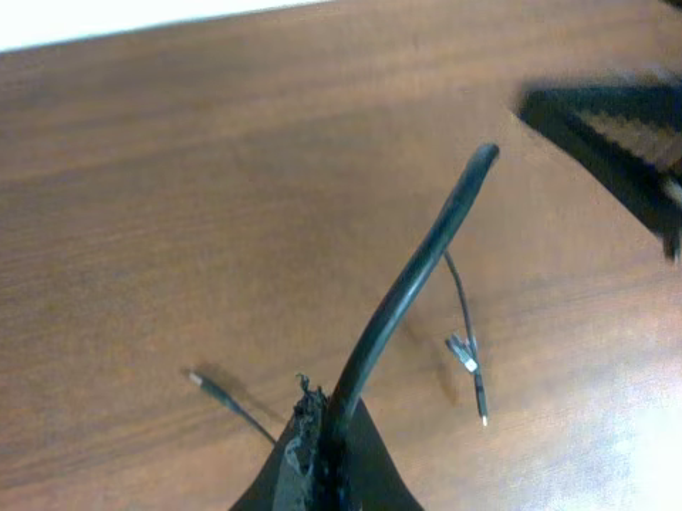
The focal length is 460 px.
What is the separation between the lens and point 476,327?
1.408ft

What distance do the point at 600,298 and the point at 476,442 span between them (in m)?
0.187

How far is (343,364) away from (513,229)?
21.7 cm

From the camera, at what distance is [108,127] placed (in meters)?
0.454

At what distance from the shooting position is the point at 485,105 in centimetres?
50.1

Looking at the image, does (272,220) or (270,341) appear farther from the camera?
(272,220)

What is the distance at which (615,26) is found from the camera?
55.1 centimetres

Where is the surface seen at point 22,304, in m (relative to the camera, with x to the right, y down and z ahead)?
(-0.278, 0.043, 0.398)

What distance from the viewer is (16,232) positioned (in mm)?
416

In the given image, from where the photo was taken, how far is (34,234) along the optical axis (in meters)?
0.417

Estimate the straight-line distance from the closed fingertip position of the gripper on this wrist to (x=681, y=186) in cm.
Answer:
14.3

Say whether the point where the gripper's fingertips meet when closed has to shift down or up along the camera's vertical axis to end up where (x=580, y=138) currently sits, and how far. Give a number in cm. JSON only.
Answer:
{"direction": "up", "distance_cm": 7.4}

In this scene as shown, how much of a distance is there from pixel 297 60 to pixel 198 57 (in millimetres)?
105

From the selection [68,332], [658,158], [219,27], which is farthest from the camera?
[219,27]

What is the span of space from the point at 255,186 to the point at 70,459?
280 mm

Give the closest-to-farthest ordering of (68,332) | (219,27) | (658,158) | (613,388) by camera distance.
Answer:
1. (658,158)
2. (68,332)
3. (613,388)
4. (219,27)

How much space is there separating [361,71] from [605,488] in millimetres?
465

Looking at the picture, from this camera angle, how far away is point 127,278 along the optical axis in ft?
1.356

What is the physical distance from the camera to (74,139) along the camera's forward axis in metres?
0.447

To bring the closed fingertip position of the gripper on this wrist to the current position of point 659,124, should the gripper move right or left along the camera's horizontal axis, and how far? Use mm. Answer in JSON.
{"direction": "right", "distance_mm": 97}

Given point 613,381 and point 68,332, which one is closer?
point 68,332

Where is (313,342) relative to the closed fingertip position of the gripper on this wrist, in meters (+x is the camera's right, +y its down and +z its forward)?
(-0.024, 0.044, 0.317)

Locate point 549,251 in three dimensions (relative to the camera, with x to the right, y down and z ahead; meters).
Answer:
(0.207, -0.004, 0.458)

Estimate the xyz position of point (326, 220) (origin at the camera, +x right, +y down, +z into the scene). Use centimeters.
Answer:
(-1.5, -3.4, 44.6)

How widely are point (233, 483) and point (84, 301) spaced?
20.3 cm

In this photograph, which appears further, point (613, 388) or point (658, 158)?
point (613, 388)

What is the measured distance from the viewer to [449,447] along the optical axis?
1.302 feet
